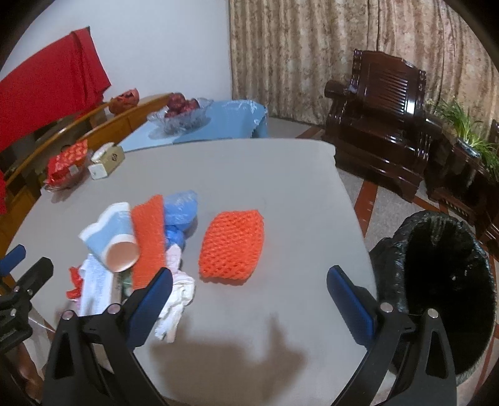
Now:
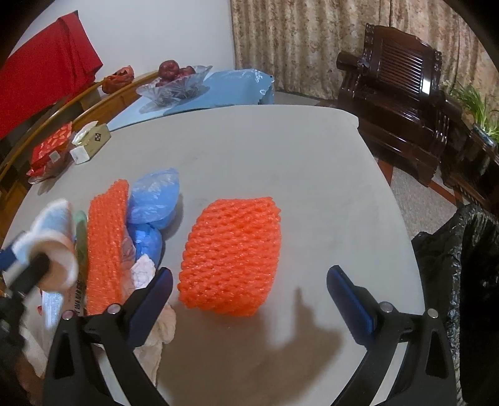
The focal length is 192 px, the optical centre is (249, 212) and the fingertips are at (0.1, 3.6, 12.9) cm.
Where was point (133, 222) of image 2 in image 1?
[167, 224]
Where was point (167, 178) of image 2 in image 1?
[188, 196]
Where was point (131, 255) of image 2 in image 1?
[166, 244]
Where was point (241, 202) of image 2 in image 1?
[238, 212]
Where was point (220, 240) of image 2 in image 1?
[226, 234]
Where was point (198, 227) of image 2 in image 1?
[212, 227]
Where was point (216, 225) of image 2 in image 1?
[223, 226]
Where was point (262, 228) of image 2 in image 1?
[251, 227]
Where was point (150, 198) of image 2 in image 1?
[176, 209]
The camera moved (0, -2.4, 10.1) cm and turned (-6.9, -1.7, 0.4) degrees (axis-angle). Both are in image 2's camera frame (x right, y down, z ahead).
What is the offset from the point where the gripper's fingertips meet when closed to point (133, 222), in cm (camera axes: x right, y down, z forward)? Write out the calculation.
In image 1: (167, 224)
Lens distortion: too large to triangulate
Depth ~ 16.5 cm
Right of the camera ~ -11.5 cm
Down from the camera ~ 1.0 cm
Offset = (right, down, depth) - fingertips = (-11.5, 1.0, 16.5) - (0.1, 3.6, 12.9) = (-11.6, -2.6, 3.6) cm
Between the fingers? no
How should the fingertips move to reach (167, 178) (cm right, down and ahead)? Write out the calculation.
In image 1: (188, 196)
Lens distortion: too large to triangulate
Depth ~ 19.5 cm
Right of the camera ~ -9.0 cm
Down from the camera ~ -3.7 cm
Offset = (right, down, depth) - fingertips = (-9.0, -3.7, 19.5) - (0.1, 3.6, 12.9) = (-9.1, -7.3, 6.6) cm
Between the fingers? no
